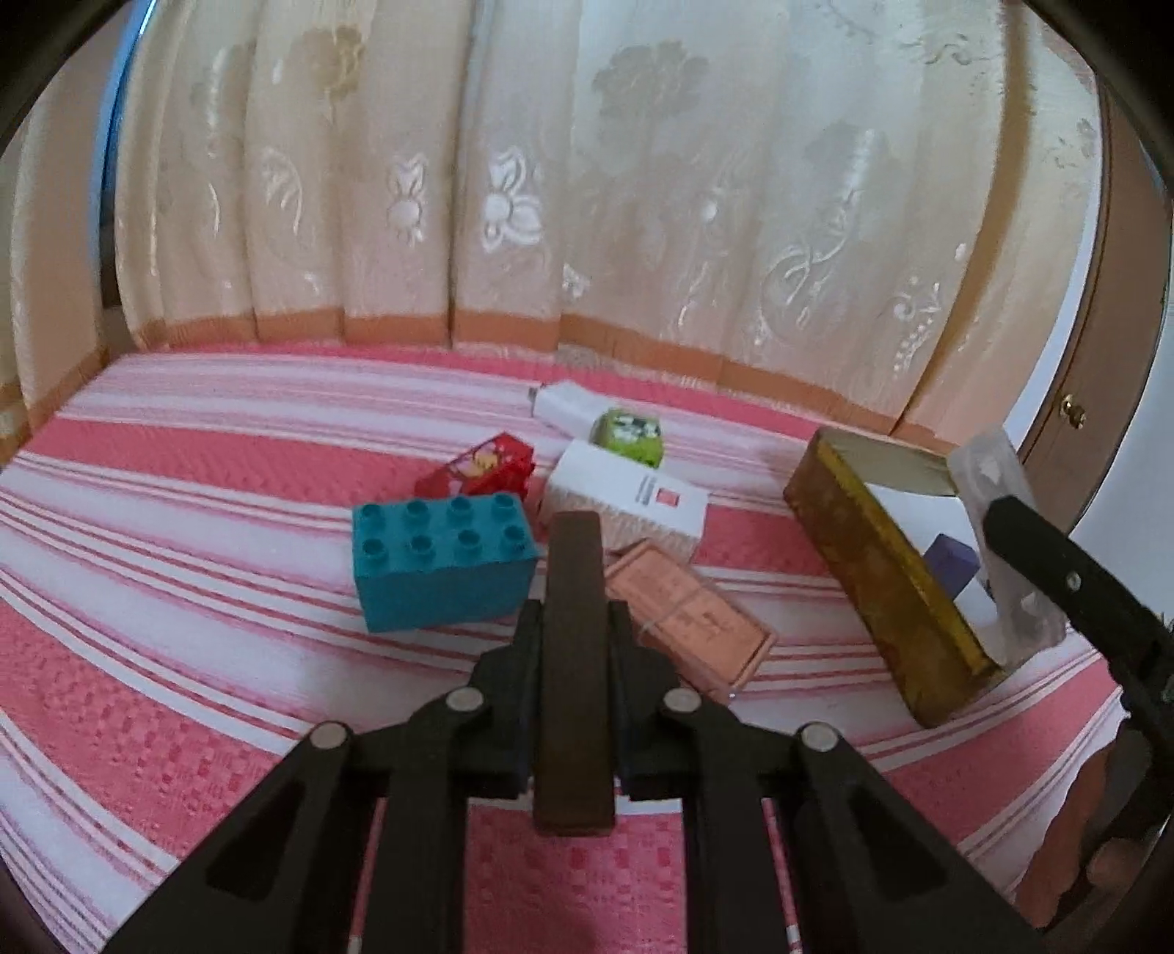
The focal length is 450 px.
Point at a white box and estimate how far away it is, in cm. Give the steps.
Position in the image: (637, 501)
Edges: (550, 477), (700, 536)
Span in the image = sqrt((700 - 550)^2 + (536 - 477)^2) = 161 px
Real span: about 7.4 cm
Depth = focal length * real span / span in the image = 450 * 7.4 / 161 = 20.7 cm
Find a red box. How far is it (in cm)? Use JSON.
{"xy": [499, 465], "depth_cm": 19.4}
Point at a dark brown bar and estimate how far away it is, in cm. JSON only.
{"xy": [572, 770], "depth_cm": 7.8}
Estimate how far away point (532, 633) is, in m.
0.101
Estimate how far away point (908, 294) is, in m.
0.336
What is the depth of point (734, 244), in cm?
30.4
